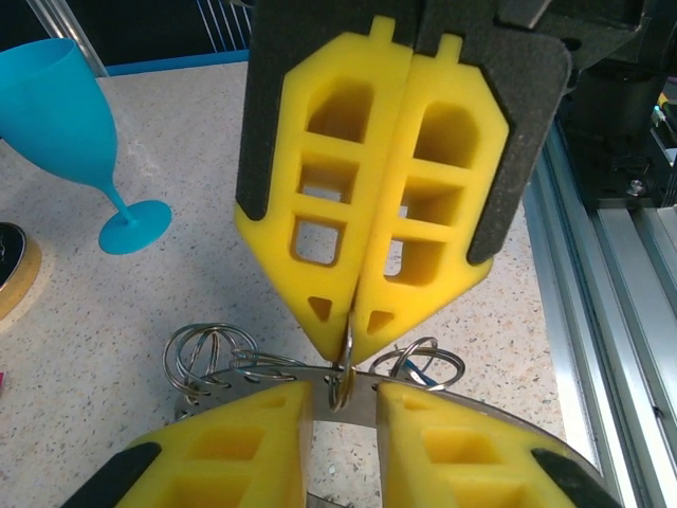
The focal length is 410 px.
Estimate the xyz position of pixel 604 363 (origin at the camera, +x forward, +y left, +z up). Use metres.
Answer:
(0.249, -0.163, -0.067)

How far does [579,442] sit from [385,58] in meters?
0.239

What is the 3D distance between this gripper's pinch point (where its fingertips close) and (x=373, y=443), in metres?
0.166

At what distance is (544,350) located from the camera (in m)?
0.256

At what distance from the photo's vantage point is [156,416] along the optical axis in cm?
27.3

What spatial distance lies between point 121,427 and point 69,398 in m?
0.054

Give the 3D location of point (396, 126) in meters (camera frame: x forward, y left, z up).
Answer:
(0.070, -0.010, 0.022)

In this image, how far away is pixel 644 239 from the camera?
300 millimetres

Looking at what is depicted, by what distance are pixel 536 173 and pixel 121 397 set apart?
1.267ft

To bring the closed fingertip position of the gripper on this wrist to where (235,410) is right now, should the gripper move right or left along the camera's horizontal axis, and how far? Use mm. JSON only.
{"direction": "left", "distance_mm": 20}

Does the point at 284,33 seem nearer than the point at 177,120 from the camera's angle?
Yes

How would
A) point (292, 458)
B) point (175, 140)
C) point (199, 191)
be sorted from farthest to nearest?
1. point (175, 140)
2. point (199, 191)
3. point (292, 458)

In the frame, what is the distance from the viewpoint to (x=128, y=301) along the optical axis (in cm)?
34.6

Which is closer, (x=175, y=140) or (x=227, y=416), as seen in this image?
(x=227, y=416)

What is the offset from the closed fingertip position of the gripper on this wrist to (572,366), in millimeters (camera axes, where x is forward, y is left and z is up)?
(158, -143, -35)

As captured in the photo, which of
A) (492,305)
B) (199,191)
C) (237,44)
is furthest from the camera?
(237,44)

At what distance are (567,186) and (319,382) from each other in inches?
12.88

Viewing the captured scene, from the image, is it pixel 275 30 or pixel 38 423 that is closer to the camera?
pixel 275 30

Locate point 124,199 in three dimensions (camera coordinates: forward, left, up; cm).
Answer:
(44.7, 23.4, 5.9)

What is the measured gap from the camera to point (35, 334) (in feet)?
1.111

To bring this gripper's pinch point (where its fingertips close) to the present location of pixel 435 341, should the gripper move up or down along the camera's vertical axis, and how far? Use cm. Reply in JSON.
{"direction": "down", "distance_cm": 2.3}

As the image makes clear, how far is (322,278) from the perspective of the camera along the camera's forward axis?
0.261 ft

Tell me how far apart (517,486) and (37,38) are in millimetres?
891

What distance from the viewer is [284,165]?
72 millimetres

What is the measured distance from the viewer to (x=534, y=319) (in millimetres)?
271

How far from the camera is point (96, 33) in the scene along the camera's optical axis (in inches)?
28.18

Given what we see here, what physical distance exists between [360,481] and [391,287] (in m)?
0.189
